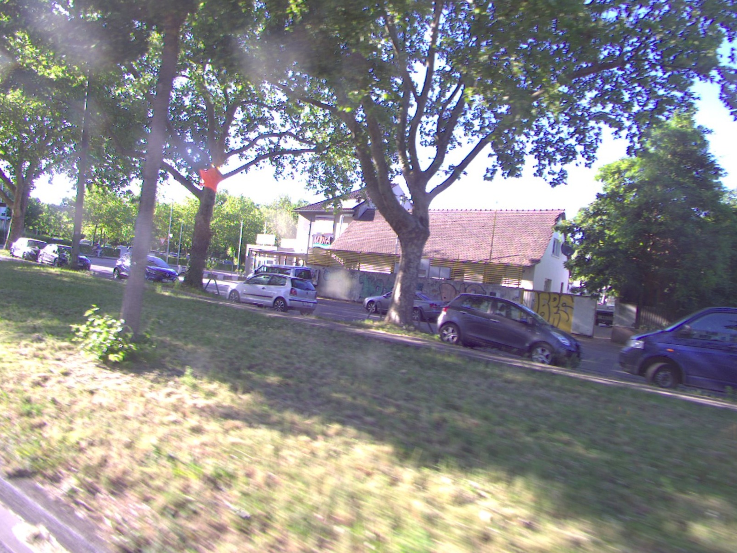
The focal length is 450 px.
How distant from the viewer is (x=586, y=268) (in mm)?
20558

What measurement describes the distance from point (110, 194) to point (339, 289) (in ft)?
53.9

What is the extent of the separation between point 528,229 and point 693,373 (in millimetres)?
19234

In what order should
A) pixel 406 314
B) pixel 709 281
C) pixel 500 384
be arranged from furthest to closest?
pixel 709 281, pixel 406 314, pixel 500 384

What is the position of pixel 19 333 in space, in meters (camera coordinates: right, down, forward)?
(-5.05, 0.80, 6.85)

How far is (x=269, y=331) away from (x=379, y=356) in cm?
290

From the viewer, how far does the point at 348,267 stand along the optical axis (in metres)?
30.4

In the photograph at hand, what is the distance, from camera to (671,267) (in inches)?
780

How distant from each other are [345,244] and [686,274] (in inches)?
877

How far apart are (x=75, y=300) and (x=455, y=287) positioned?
61.0ft

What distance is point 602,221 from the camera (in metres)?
21.3

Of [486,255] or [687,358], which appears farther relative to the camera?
[486,255]

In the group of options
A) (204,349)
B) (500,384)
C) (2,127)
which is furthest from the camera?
(2,127)

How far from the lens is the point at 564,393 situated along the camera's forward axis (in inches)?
249

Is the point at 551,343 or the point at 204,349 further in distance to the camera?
the point at 551,343

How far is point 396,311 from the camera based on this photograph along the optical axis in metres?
13.6

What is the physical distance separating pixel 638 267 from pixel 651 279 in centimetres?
369

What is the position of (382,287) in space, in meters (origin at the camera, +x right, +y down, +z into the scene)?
(0.90, 0.67, 28.62)

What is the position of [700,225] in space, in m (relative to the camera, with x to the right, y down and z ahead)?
(13.96, -2.06, 18.48)

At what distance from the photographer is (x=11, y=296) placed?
11507mm

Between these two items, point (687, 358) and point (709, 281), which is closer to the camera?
point (687, 358)

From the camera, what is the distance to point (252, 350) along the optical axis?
761cm

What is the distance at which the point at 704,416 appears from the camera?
5.54m
